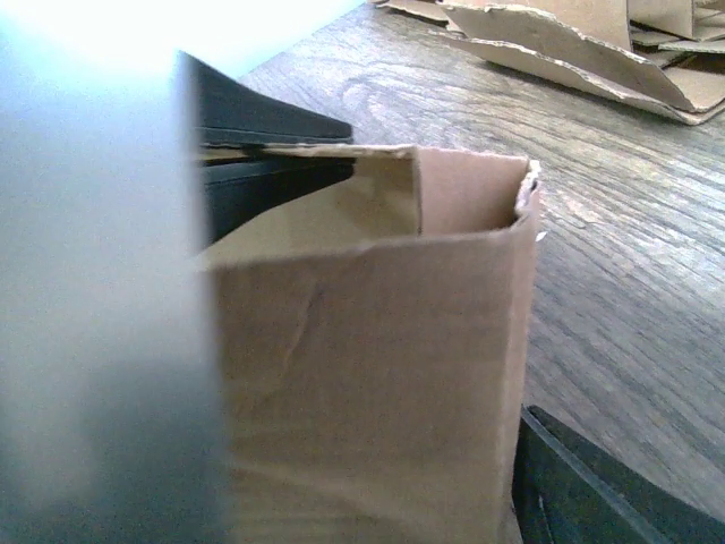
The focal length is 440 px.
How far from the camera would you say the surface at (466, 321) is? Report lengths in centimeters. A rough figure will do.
~6 cm.

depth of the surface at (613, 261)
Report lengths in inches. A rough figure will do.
~7 in.

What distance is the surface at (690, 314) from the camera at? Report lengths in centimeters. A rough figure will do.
~16 cm.

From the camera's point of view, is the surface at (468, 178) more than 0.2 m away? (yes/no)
No.

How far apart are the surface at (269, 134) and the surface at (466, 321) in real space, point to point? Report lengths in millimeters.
~57 mm.

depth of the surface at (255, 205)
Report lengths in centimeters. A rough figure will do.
~9 cm.

